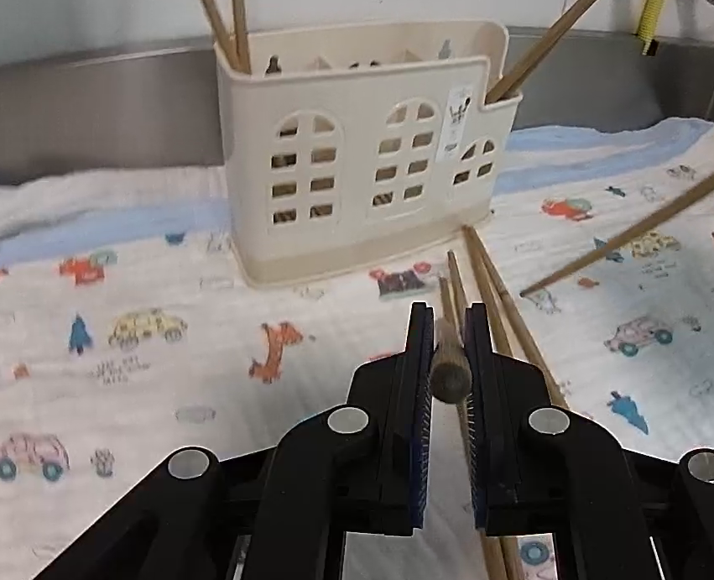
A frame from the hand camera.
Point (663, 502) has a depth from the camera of 6.6 cm.
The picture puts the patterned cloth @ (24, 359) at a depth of 26.7 cm.
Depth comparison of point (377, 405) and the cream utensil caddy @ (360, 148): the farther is the cream utensil caddy @ (360, 148).
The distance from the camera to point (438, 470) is 24.6 cm.
